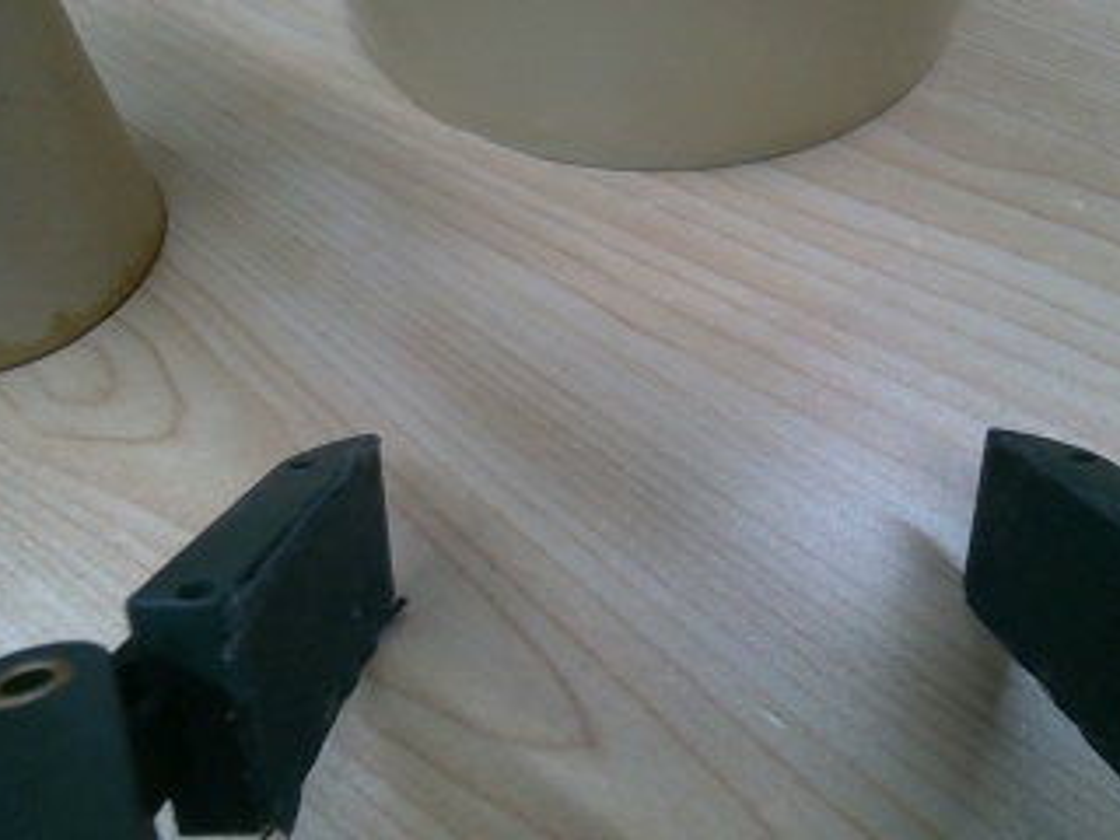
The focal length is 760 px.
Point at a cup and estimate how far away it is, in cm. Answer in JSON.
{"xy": [603, 82], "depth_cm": 12.5}
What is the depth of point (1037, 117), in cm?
14.7
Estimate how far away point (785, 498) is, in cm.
10.8
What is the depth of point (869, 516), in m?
0.11
